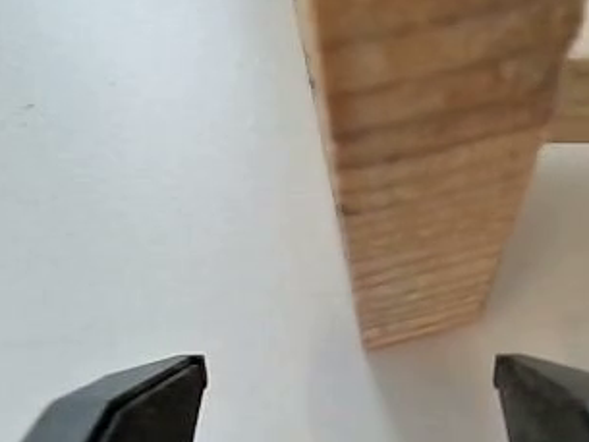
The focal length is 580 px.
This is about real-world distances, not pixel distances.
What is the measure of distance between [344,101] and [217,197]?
9.0cm

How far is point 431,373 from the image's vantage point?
0.121m

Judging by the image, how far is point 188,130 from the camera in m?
0.165

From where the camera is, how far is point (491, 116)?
2.72 inches

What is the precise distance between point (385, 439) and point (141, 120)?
105 mm

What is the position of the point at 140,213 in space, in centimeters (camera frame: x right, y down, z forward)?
(-3.7, -0.1, 15.2)

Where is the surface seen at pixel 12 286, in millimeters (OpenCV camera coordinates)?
(-65, 16, 145)

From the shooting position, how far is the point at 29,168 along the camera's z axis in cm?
16.3

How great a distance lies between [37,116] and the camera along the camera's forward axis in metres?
0.172

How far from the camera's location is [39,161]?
0.537 ft

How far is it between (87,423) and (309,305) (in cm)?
7.0

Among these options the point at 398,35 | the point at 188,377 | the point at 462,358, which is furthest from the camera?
the point at 462,358

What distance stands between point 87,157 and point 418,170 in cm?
11.1

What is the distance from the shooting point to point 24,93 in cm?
17.6

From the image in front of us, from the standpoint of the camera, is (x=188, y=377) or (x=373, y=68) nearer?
(x=373, y=68)

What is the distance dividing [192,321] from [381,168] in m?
0.075

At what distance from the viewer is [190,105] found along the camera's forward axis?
170 millimetres

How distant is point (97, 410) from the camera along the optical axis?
0.072m

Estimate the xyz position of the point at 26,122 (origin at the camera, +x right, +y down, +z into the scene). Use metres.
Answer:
(-0.069, -0.024, 0.171)

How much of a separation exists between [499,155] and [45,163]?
125 mm

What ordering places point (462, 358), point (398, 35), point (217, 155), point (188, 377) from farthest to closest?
point (217, 155) > point (462, 358) > point (188, 377) > point (398, 35)

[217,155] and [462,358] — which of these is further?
[217,155]

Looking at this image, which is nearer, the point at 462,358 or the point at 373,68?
the point at 373,68
